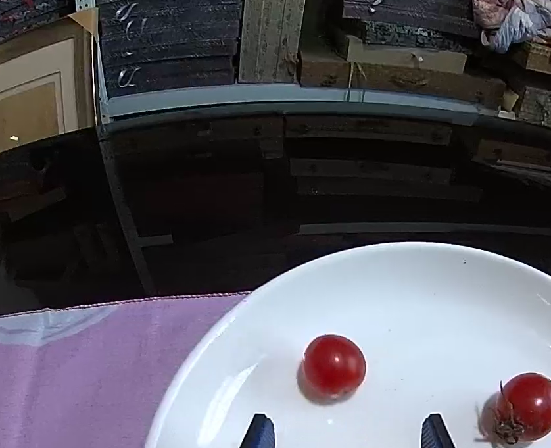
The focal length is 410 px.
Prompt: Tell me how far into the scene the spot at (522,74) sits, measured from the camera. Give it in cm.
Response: The camera is 98.4 cm from the spot at (522,74).

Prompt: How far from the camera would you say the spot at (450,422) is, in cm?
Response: Its depth is about 15.4 cm.

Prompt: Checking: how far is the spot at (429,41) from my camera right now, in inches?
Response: It's 40.2 in away.

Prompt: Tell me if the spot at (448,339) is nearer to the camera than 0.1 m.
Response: no

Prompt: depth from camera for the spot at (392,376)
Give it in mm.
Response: It's roughly 173 mm from the lens.

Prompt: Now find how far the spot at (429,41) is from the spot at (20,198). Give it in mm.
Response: That's roughly 1071 mm.

